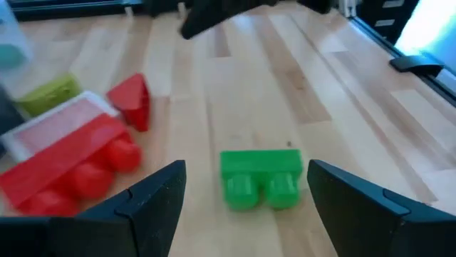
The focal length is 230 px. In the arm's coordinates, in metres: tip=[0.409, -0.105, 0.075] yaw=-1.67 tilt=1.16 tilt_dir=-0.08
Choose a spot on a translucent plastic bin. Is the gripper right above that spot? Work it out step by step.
Translucent plastic bin: at (15, 49)
Spot straight below the gripper: (249, 241)
Error right in the image: about -0.319 m
Error up in the image: about 0.253 m
Image right, in the arm's axes = (cos(yaw), sin(yaw)) = (cos(-1.67), sin(-1.67)) = (-0.099, -0.995)
Image up, in the arm's axes = (-sin(yaw), cos(yaw)) = (0.995, -0.099)
Move = error right * image right + error up * image up = -0.319 * (-0.099, -0.995) + 0.253 * (0.995, -0.099) = (0.283, 0.292) m
New position = tip + move = (0.409, -0.105) + (0.283, 0.292) = (0.692, 0.187) m
Distance to move = sqrt(0.283^2 + 0.292^2) = 0.407 m
Lined up (within 0.02 m)? 0.407 >= 0.02, so no
